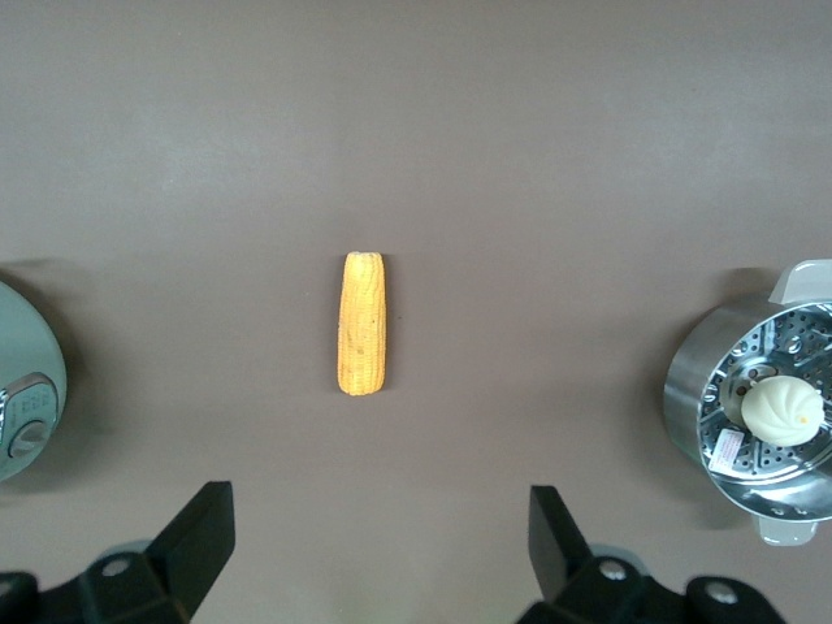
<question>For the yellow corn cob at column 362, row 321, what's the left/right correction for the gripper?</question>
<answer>left: 45 mm</answer>
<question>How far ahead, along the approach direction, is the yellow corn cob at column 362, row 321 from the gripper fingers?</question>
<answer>361 mm</answer>
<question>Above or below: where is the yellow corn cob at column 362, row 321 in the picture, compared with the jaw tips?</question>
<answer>above</answer>
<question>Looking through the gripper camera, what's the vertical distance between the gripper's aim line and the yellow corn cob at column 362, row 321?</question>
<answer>up: 10 mm</answer>
